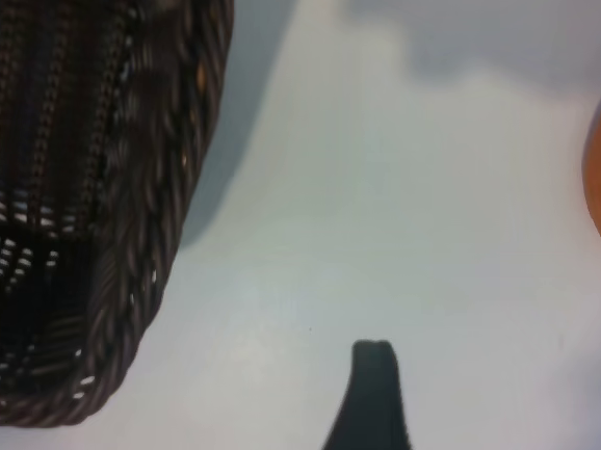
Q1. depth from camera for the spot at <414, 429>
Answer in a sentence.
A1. It's roughly 23.3 cm from the lens.

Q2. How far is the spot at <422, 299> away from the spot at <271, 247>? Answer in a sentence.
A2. I'd say 6.8 cm.

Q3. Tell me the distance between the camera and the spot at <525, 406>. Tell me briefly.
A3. Maybe 23.1 cm.

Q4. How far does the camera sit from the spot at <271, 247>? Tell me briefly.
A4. Approximately 23.1 cm.

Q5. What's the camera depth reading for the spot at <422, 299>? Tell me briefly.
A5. Depth: 22.9 cm.

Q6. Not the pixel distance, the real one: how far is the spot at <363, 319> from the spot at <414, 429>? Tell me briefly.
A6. Roughly 5.2 cm in a straight line.

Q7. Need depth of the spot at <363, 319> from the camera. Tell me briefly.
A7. Looks like 23.1 cm.

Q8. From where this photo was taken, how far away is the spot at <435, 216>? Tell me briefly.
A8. Roughly 22.6 cm from the viewpoint.

